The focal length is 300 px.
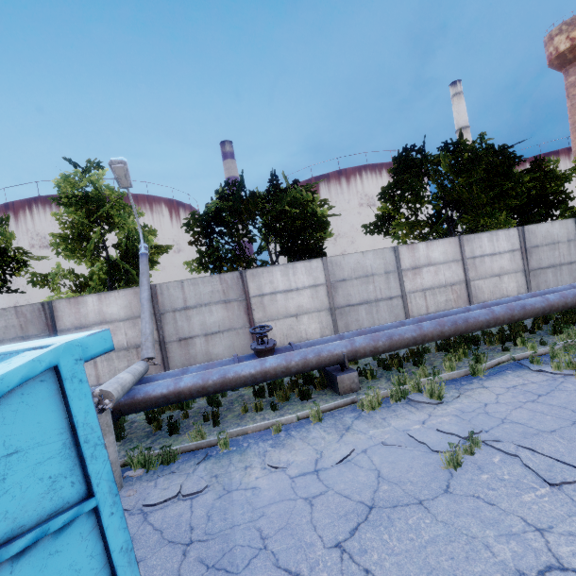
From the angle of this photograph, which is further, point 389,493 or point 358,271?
point 358,271

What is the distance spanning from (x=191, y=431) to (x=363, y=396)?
4095mm

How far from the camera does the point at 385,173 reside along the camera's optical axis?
8035 centimetres

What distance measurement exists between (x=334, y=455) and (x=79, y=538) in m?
3.91

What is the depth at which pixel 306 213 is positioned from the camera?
1451cm

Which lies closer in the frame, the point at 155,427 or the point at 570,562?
the point at 570,562

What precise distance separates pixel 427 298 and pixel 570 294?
13.3ft

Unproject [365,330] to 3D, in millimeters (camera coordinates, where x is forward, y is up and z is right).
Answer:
(9015, -1253, 2318)

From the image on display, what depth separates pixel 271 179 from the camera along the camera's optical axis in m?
13.9

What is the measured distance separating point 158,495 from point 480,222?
16857mm

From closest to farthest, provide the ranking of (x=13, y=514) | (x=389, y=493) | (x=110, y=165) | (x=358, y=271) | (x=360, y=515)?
(x=13, y=514)
(x=360, y=515)
(x=389, y=493)
(x=110, y=165)
(x=358, y=271)

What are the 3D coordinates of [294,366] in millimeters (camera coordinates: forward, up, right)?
(7346, -1924, 148)

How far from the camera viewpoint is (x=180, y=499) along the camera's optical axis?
4598 mm

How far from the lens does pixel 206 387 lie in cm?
688

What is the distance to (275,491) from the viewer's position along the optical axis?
441 cm

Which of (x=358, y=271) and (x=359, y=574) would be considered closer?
(x=359, y=574)

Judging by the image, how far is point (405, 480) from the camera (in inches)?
165

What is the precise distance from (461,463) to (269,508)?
9.06 ft

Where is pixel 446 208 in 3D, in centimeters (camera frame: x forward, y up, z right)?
(1560, 407, 808)

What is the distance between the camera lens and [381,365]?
9.39 m

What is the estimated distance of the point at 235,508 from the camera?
4194mm

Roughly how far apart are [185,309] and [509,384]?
29.0 ft

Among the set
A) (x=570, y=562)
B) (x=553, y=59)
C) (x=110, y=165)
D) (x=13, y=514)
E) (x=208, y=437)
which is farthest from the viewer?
(x=553, y=59)
